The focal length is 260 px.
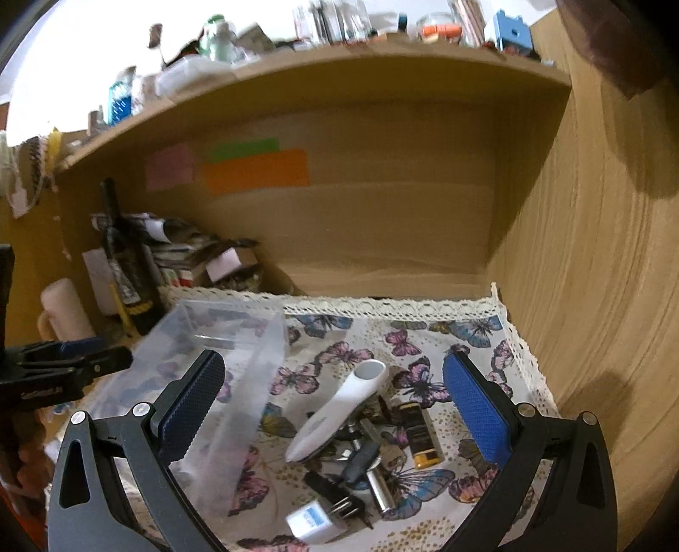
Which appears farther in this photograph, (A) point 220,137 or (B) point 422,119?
(A) point 220,137

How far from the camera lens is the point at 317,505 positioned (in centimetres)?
13.4

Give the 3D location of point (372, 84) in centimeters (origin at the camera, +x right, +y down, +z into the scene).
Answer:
(4.4, -22.0, 22.9)

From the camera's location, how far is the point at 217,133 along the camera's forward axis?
0.39m

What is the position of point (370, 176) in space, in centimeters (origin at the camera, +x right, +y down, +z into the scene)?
(6.1, -16.9, 39.4)

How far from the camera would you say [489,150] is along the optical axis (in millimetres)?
330

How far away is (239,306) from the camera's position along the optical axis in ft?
1.13

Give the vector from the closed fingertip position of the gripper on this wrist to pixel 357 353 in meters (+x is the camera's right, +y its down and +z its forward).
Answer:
(0.031, 0.058, 0.209)

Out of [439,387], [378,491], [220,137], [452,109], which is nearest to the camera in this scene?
[378,491]

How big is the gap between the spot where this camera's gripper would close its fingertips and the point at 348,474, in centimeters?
13.7

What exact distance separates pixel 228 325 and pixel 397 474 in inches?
12.13

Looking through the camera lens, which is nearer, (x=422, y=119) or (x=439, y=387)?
(x=439, y=387)

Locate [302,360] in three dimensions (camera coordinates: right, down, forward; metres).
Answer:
(-0.040, 0.103, 0.330)

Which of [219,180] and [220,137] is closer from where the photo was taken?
[220,137]

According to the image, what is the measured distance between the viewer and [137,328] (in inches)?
15.05

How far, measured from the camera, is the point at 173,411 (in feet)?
0.21

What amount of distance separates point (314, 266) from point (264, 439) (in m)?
0.32

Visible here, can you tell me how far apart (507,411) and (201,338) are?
40.3cm

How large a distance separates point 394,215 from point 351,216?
0.238ft

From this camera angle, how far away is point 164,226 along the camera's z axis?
14.75 inches

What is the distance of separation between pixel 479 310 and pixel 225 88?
1.452ft

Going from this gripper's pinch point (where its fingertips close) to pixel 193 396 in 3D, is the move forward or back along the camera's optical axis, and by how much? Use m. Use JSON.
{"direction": "back", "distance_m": 0.051}

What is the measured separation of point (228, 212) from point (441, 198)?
38.3 cm

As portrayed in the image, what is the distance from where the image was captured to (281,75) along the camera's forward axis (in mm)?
179

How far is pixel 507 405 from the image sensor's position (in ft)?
0.21

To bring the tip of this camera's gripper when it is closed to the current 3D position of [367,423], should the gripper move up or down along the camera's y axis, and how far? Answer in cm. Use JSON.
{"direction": "down", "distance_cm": 10.1}

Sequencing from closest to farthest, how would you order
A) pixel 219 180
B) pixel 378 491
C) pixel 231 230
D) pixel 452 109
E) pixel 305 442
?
1. pixel 378 491
2. pixel 305 442
3. pixel 452 109
4. pixel 219 180
5. pixel 231 230
